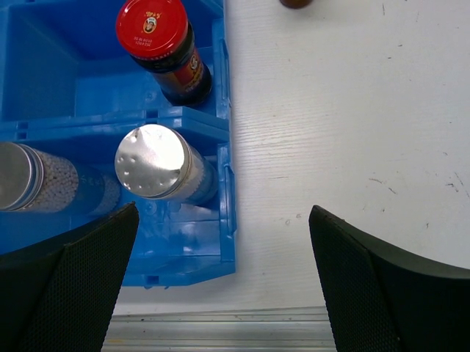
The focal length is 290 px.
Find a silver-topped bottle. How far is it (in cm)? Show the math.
Location: (157, 165)
Opposite edges: (162, 198), (171, 130)
Apparent size = sqrt((171 - 162)^2 + (198 - 130)^2) = 69 px
Physical size: about 5.4 cm
Depth = focal length * physical size / apparent size = 290 * 5.4 / 69 = 22.7 cm
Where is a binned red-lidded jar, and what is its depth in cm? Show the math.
Location: (154, 29)
Opposite edges: (137, 62), (194, 40)
Apparent size = sqrt((194 - 137)^2 + (62 - 40)^2) = 61 px
Physical size: about 5.7 cm
Depth = focal length * physical size / apparent size = 290 * 5.7 / 61 = 27.1 cm
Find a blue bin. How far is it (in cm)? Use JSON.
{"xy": [74, 92], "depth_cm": 40.0}
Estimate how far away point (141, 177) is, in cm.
21.9
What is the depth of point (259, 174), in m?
0.36
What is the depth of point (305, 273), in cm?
34.0
